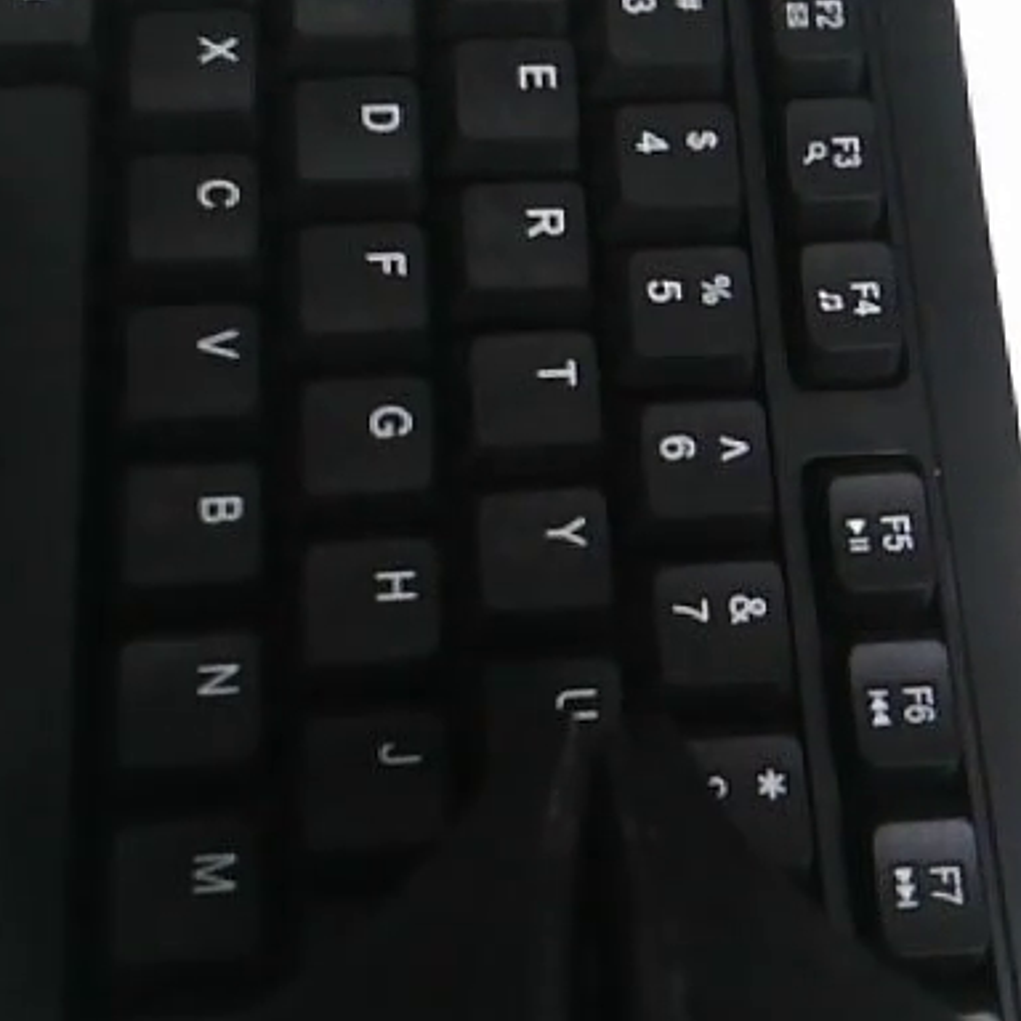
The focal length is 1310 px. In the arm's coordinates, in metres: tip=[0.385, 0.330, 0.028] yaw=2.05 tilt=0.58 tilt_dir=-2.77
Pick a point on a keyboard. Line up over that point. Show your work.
Keyboard: at (368, 429)
Spot straight below the gripper: (578, 866)
Offset right in the picture ≈ -0.024 m
Offset up in the picture ≈ 0.046 m
Picture right, in the arm's axes = (cos(yaw), sin(yaw)) = (cos(2.05), sin(2.05)) = (-0.461, 0.887)
Picture up, in the arm's axes = (-sin(yaw), cos(yaw)) = (-0.887, -0.461)
Move = offset right * picture right + offset up * picture up = -0.024 * (-0.461, 0.887) + 0.046 * (-0.887, -0.461) = (-0.030, -0.042) m
New position = tip + move = (0.385, 0.330) + (-0.030, -0.042) = (0.355, 0.288) m
Distance to move = sqrt((-0.030)^2 + (-0.042)^2) = 0.052 m
Lined up to begin with (within 0.02 m)? 0.052 >= 0.02, so no
